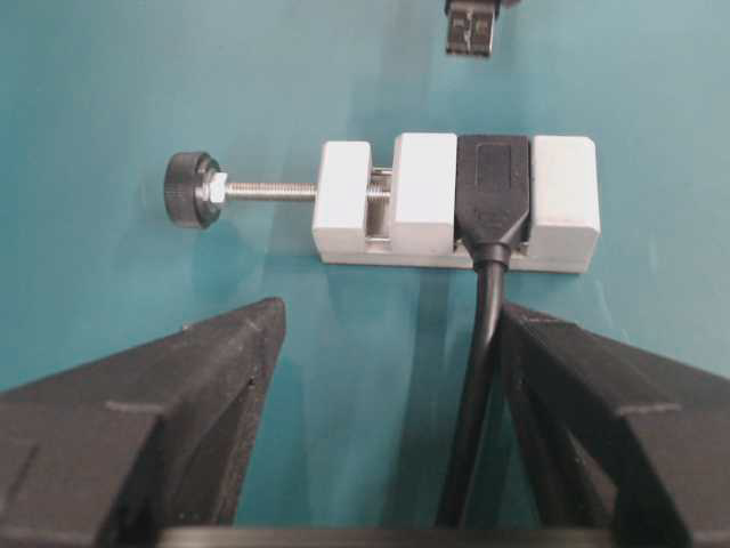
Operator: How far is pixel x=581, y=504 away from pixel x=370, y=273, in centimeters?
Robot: Looks like 7.3 cm.
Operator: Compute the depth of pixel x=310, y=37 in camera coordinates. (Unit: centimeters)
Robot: It's roughly 20.0 cm from the lens.
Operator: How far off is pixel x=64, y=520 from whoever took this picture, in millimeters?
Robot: Pixel x=64, y=520 sits about 61 mm away.
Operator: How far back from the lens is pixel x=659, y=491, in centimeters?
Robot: The depth is 6.9 cm.
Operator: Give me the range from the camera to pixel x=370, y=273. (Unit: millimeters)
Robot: Approximately 166 mm.
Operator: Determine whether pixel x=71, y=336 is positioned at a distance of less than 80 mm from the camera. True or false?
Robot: false
